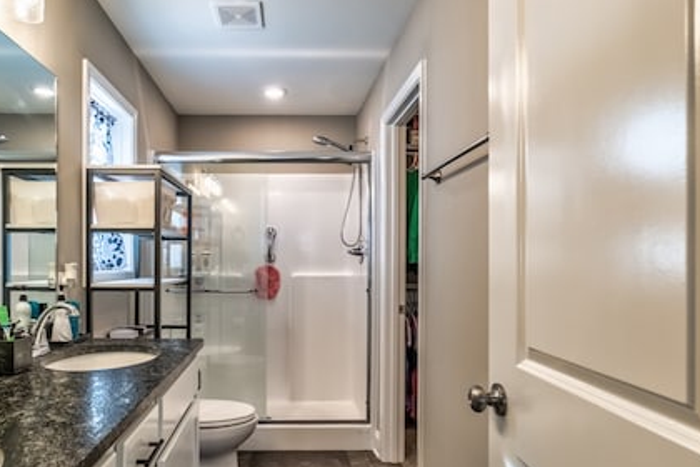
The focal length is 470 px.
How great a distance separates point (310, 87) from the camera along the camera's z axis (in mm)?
3187

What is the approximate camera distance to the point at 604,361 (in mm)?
690

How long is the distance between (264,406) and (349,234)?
1.46 m

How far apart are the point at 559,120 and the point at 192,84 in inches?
107

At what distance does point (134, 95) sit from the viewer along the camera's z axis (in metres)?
2.60

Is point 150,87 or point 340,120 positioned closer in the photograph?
point 150,87

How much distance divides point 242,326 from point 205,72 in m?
1.70

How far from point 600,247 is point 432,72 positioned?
1.49m

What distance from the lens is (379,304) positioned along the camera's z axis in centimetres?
293

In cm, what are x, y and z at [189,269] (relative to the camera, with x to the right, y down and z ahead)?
(-91, 20, 253)

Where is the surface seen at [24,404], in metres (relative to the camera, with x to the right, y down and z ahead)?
(-0.74, 0.39, 0.95)

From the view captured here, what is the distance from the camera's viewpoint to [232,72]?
288 centimetres

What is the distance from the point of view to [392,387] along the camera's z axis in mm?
2807

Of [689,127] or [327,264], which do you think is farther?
[327,264]

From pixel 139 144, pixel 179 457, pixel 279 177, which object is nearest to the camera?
pixel 179 457

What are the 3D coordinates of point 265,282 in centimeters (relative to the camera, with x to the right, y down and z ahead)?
(-65, 37, 348)

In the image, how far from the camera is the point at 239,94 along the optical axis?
3250 mm

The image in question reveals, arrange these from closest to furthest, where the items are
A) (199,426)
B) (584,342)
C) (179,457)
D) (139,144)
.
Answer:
1. (584,342)
2. (179,457)
3. (199,426)
4. (139,144)

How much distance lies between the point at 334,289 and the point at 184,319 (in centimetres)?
121

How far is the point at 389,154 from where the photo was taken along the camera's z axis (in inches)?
113

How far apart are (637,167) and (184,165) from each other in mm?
2980

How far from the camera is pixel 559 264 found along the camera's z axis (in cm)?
80
